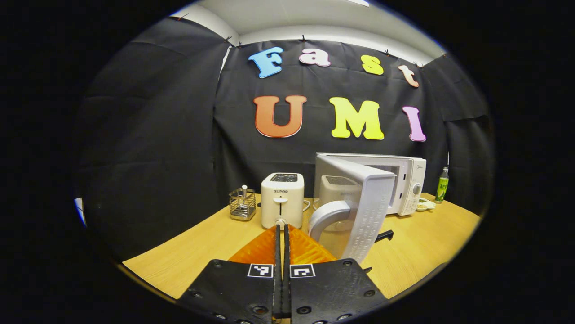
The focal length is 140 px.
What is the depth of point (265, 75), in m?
0.787
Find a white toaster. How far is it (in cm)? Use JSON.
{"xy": [282, 183], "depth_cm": 38.1}
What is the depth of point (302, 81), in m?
0.768
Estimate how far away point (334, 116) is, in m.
0.761
